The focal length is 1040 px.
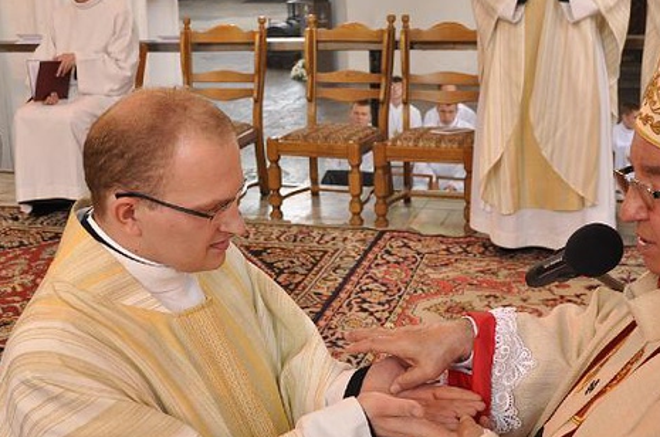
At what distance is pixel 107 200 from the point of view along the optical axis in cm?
200

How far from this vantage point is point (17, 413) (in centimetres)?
177

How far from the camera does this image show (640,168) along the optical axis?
1845mm

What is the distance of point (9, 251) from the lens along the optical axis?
20.7ft

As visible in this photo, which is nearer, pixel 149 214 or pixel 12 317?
pixel 149 214

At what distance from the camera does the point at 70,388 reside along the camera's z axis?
5.79ft

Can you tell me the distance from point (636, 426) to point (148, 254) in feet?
3.16

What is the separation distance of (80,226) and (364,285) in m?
3.43

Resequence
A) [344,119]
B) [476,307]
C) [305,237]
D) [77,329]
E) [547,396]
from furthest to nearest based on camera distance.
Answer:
[344,119], [305,237], [476,307], [547,396], [77,329]

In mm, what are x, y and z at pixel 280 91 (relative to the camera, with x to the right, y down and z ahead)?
(-629, -1607, 13112)

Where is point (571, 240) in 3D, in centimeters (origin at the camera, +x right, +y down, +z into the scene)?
(47, 4, 203)

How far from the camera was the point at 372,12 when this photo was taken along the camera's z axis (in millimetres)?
11126

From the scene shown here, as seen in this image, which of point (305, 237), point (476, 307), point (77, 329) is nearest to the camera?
point (77, 329)

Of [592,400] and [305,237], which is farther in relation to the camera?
[305,237]

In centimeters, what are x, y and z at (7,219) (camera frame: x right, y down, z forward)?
(-222, 1, 710)

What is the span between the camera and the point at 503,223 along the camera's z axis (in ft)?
19.6

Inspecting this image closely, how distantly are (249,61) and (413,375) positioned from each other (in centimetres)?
1295

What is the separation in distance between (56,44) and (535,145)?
371cm

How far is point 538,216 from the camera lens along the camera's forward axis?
600 cm

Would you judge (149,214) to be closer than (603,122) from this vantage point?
Yes

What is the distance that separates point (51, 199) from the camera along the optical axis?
719 cm

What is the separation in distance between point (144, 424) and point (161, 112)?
1.88ft

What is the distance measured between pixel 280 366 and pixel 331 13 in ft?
43.4
